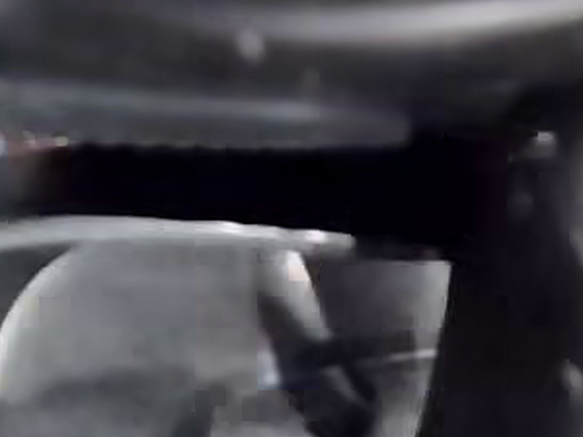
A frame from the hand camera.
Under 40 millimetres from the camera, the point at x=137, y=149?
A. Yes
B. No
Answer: B.
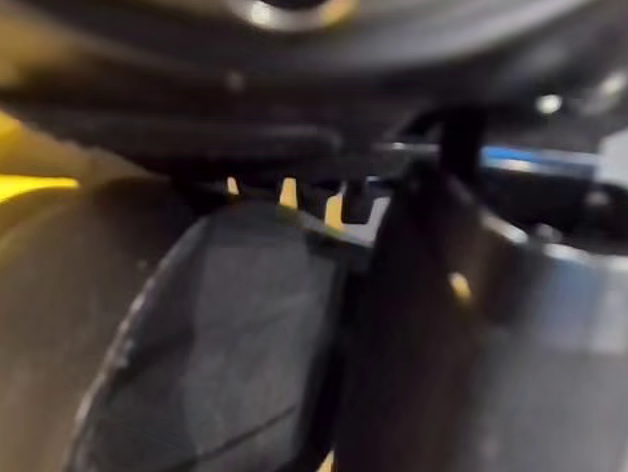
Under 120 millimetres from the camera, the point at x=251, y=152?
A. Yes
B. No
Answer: A.
